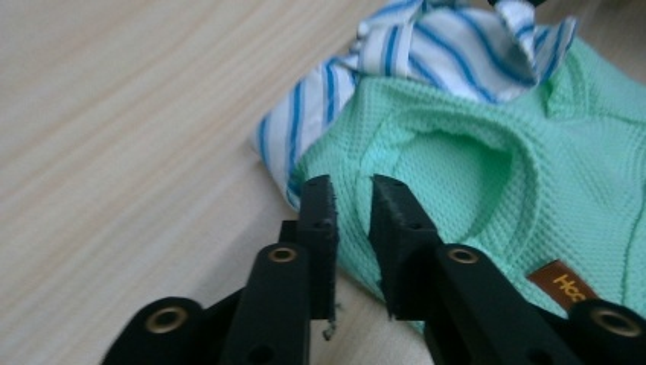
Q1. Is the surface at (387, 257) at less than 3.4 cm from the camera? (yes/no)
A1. No.

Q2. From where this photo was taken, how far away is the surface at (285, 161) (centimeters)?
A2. 12.0 cm.

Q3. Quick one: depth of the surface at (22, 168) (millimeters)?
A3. 139 mm.

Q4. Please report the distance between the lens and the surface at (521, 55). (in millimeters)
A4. 128 mm.

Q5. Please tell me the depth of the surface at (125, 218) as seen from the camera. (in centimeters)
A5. 13.1 cm.

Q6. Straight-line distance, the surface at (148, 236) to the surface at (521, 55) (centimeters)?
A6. 16.2 cm.

